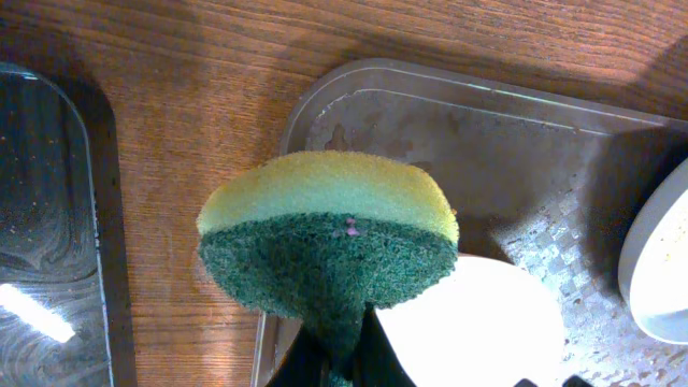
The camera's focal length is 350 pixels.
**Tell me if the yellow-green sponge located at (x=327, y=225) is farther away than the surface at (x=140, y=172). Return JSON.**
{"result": false}

